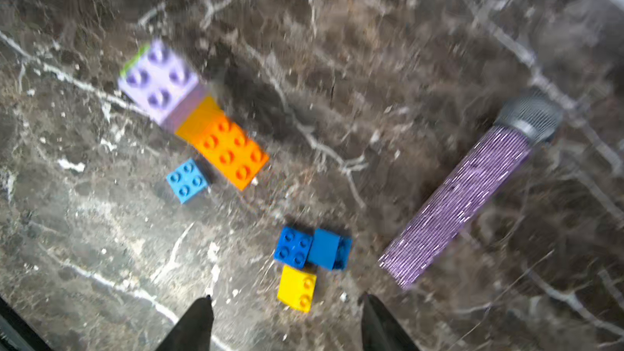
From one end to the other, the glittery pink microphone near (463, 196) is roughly 22.8 centimetres.
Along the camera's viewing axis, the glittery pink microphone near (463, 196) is 25.3 centimetres out.
